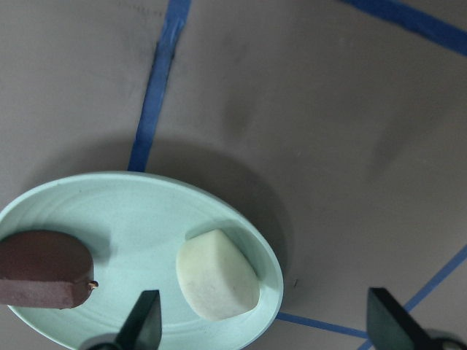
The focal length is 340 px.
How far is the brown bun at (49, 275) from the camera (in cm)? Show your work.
Actual span: about 4.9 cm
Edge pixels: (49, 230), (49, 308)
Apparent span = 308 - 230 = 78 px
Distance from the camera = focal length * actual span / apparent span = 340 * 4.9 / 78 = 21.4 cm
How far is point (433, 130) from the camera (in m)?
0.194
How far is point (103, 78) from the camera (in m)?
0.179
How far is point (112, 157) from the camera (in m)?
0.205
